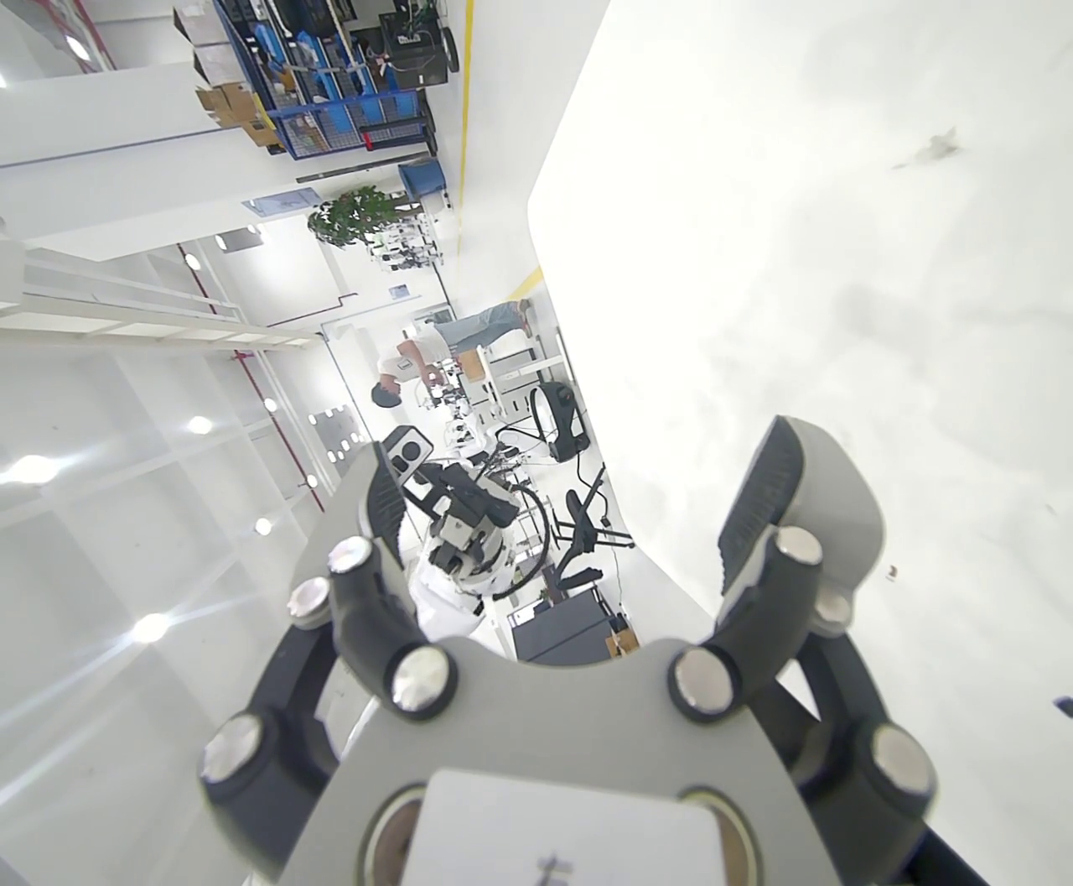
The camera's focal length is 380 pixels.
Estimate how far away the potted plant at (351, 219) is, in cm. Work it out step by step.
Physical size ≈ 114.2 cm
Opposite edges: (315, 236), (395, 200)
Size in pixels = √((395 - 315)² + (236 - 200)²) = 88 px
Depth = focal length × physical size / size in pixels = 380 × 114.2 / 88 = 493.1 cm
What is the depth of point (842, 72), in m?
0.15
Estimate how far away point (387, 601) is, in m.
0.07
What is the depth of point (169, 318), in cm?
451.9
